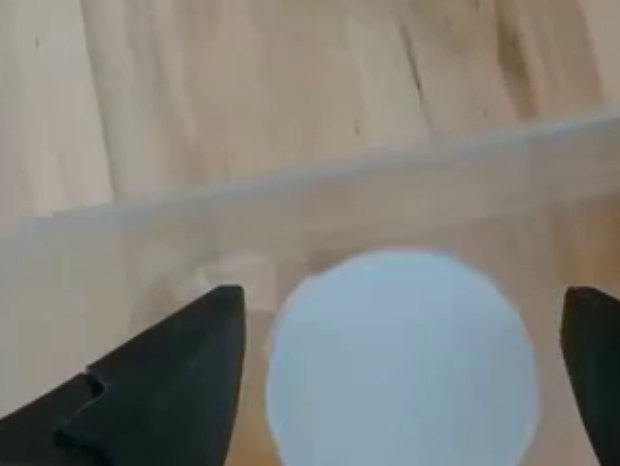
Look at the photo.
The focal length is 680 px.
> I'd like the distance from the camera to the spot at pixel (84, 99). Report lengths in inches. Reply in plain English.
Roughly 7.3 inches.
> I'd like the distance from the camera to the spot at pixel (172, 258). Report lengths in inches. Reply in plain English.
Roughly 7.2 inches.
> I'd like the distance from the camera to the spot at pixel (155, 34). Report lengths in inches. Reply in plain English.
Roughly 7.3 inches.
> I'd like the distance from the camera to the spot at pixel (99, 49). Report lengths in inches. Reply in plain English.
Roughly 7.3 inches.
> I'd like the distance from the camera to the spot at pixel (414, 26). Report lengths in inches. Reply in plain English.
Roughly 7.2 inches.
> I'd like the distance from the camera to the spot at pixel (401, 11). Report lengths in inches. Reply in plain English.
Roughly 7.2 inches.
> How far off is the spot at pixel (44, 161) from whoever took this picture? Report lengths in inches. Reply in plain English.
7.3 inches from the camera.
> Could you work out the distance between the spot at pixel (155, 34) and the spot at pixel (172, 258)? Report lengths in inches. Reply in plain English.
roughly 2.4 inches
